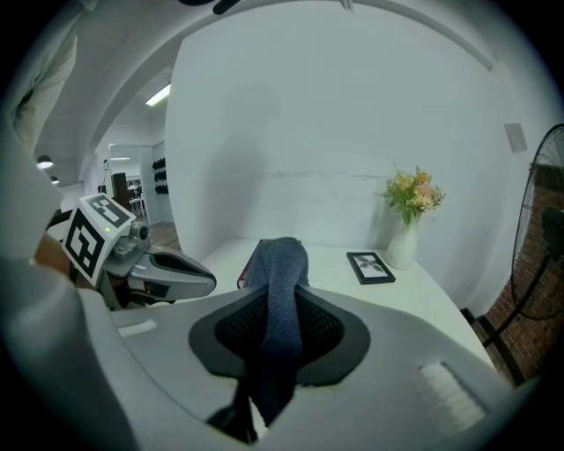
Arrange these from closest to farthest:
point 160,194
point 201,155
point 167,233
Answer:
point 201,155
point 167,233
point 160,194

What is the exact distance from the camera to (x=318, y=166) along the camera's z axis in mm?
450

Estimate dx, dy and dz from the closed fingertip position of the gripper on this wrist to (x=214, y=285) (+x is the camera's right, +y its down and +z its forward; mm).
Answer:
(-85, 33, 53)

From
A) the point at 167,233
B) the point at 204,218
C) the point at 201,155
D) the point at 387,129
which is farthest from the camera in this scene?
the point at 167,233

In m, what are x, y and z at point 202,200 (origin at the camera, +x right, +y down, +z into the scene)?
(-0.397, -0.110, 0.600)

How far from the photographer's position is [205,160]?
53.5 cm

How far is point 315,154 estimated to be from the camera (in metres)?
0.440

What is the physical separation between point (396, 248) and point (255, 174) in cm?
56.9

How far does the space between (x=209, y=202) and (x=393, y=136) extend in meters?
0.830

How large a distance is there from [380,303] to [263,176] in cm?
54.8

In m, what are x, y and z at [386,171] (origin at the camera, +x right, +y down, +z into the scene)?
(0.384, -0.189, 0.398)

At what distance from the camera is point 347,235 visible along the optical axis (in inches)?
19.59

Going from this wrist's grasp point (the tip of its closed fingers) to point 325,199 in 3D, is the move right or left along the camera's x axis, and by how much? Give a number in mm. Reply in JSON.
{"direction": "right", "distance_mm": 169}

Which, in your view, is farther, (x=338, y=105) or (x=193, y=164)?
(x=193, y=164)

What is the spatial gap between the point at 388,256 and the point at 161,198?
483.6 cm

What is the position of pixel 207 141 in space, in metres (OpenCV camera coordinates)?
(-0.339, -0.370, 0.504)

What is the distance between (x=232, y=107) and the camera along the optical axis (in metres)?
0.437

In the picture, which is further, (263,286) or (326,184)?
(326,184)

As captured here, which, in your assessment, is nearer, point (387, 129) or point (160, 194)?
point (387, 129)

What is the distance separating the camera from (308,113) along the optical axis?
0.397m

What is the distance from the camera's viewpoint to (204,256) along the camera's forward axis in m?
0.716

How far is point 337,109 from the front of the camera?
1.220ft

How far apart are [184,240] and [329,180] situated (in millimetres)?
865

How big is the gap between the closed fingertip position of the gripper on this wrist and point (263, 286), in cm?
1.0

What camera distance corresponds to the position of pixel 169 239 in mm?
2277

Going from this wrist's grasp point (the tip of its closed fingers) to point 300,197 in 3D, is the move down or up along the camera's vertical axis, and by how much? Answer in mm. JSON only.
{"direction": "up", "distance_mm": 147}

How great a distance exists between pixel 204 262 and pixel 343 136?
2.207ft
